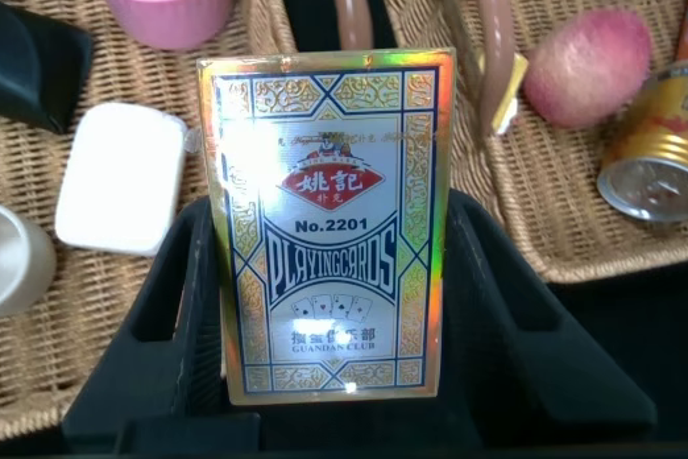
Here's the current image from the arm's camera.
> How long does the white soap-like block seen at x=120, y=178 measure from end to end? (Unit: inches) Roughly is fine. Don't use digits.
Three inches
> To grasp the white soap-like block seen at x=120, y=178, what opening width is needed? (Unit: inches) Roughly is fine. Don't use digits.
Two inches
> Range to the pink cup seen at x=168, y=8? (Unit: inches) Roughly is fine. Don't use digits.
Nine inches
